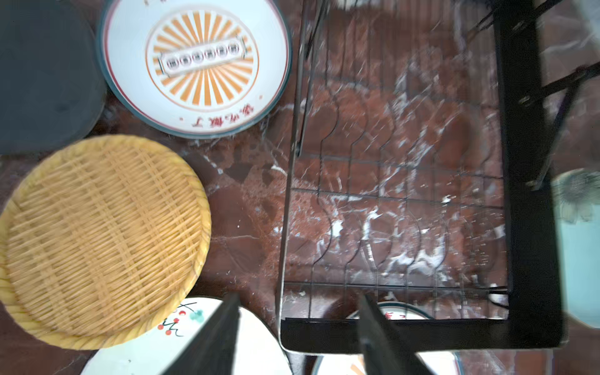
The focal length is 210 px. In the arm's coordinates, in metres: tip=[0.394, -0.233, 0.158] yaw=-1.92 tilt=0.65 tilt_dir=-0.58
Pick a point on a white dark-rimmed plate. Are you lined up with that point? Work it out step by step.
White dark-rimmed plate: pixel (442, 362)
Spot straight below the gripper: (274, 258)
Gap right in the image ≈ 0.193 m
Gap up in the image ≈ -0.113 m
Image right, in the arm's axes = (cos(yaw), sin(yaw)) = (cos(-1.92), sin(-1.92)) = (-0.342, -0.940)
Image up, in the arm's axes = (-sin(yaw), cos(yaw)) = (0.940, -0.342)
Move = gap right · image right + gap up · image up = 0.193 · (-0.342, -0.940) + (-0.113) · (0.940, -0.342) = (-0.172, -0.143) m
Goal = tip + move = (0.394, -0.233) + (-0.172, -0.143) = (0.222, -0.376) m
Distance to move = √((-0.172)² + (-0.143)²) = 0.224 m
Lined up (within 0.02 m)? 0.224 ≥ 0.02, so no
